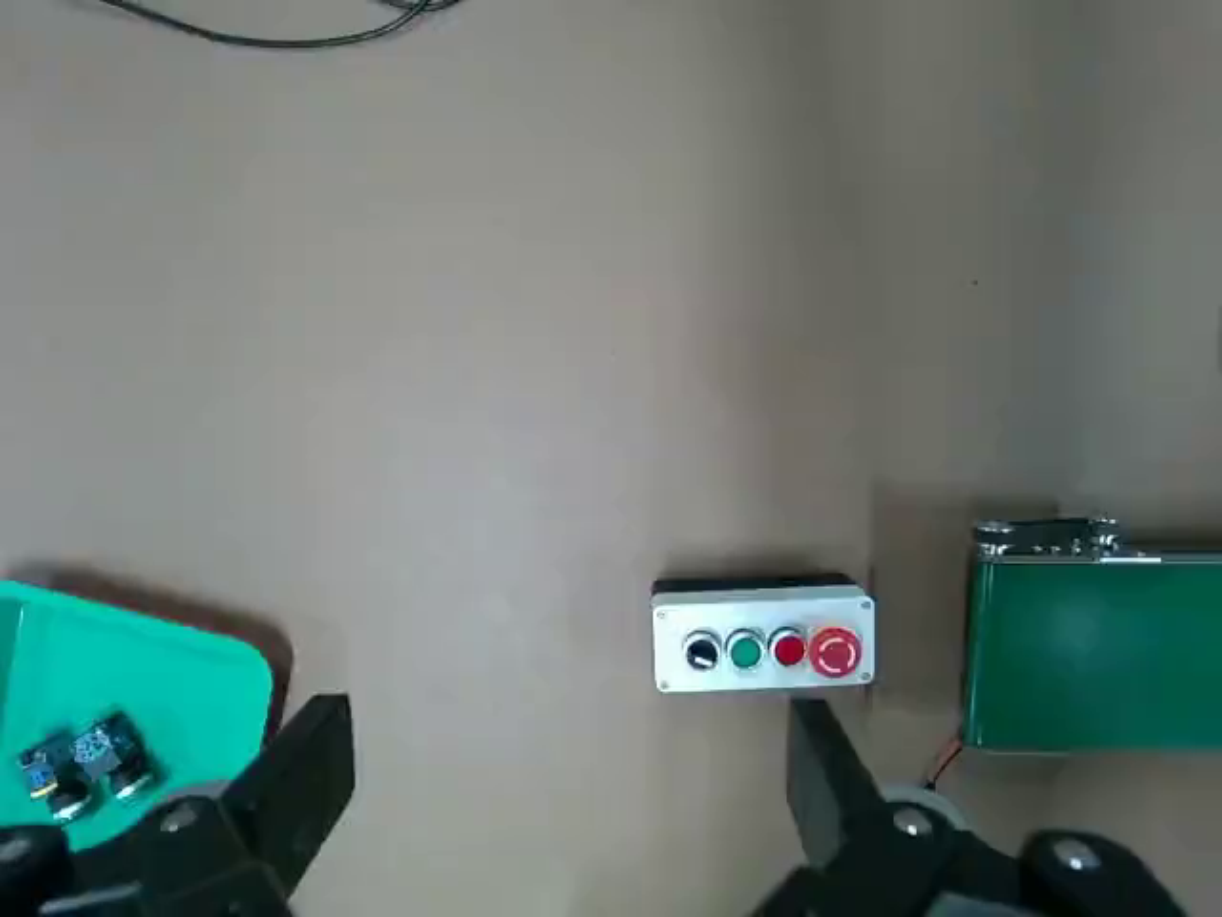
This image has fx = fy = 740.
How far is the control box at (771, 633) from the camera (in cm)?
56.8
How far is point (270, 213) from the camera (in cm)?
60.5
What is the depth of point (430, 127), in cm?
59.1
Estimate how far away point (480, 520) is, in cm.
63.5
